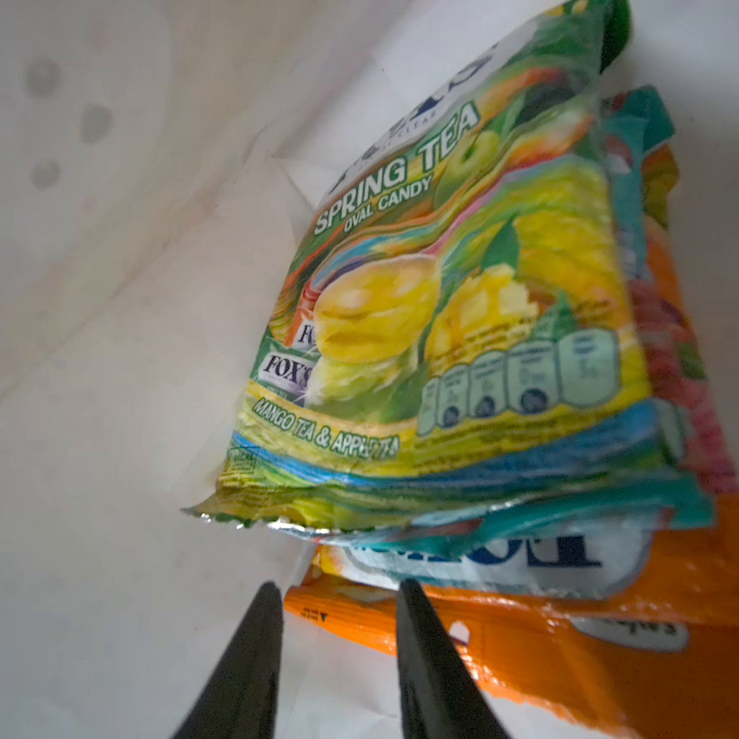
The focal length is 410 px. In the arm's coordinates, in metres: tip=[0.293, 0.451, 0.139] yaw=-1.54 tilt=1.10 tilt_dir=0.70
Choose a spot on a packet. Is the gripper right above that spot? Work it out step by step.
Packet: pixel (448, 393)
Where the gripper would land: (452, 580)
Offset right in the picture ~ 0.032 m
Offset up in the picture ~ 0.040 m
Picture right, in the arm's axes = (cos(yaw), sin(yaw)) = (cos(-1.54), sin(-1.54)) = (0.031, -1.000)
Picture up, in the arm's axes = (-sin(yaw), cos(yaw)) = (1.000, 0.031)
Move = offset right * picture right + offset up * picture up = 0.032 * (0.031, -1.000) + 0.040 * (1.000, 0.031) = (0.041, -0.031) m
New position = tip + move = (0.293, 0.451) + (0.041, -0.031) = (0.334, 0.420) m
Distance to move = sqrt(0.041**2 + (-0.031)**2) = 0.051 m
Lined up (within 0.02 m)? 0.051 >= 0.02, so no
